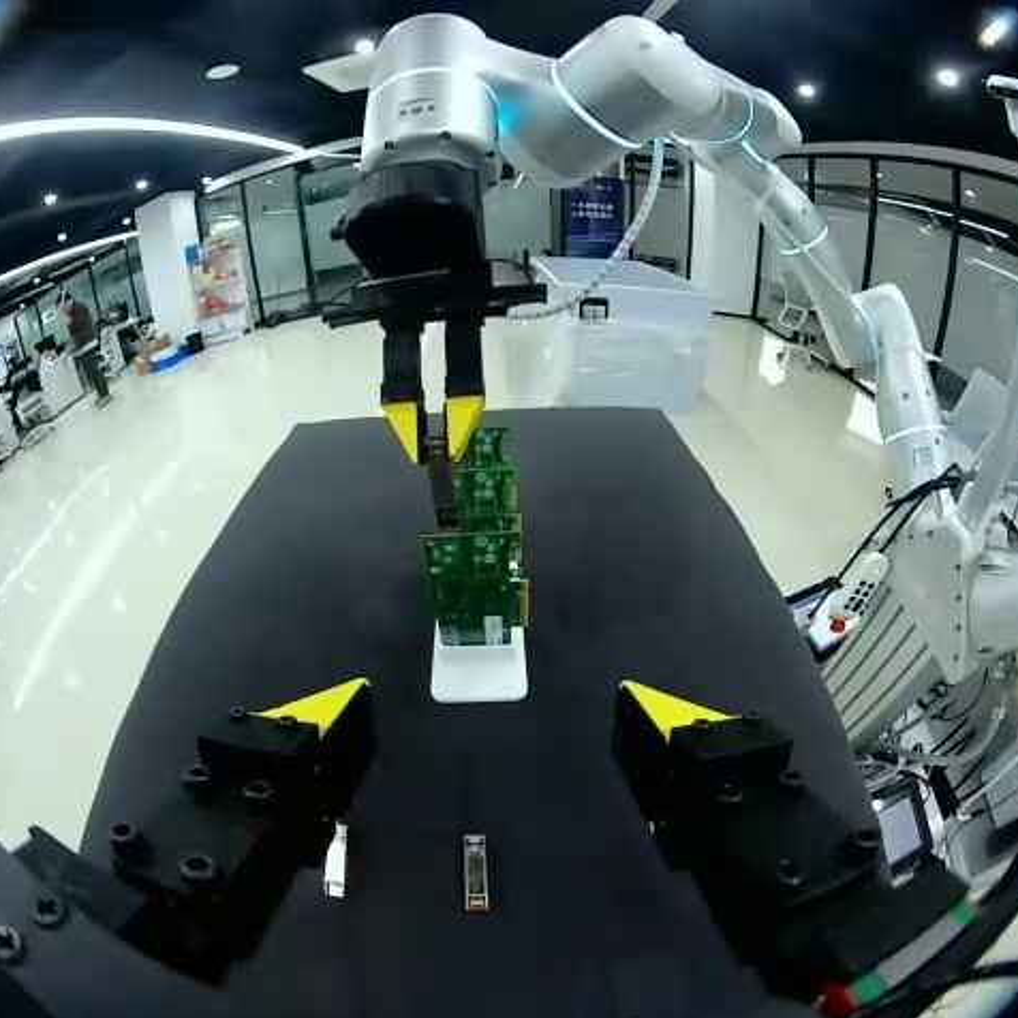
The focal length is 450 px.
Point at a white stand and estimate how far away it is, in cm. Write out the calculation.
Pixel: (467, 672)
Edges: (433, 663), (525, 666)
Size in pixels = √((525 − 433)² + (666 − 663)²) = 92 px
Real size ≈ 7.9 cm
Distance = focal length × real size ÷ size in pixels = 450 × 7.9 ÷ 92 = 38.6 cm
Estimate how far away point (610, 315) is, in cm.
217.5
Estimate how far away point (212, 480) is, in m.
2.15
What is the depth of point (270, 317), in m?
4.76
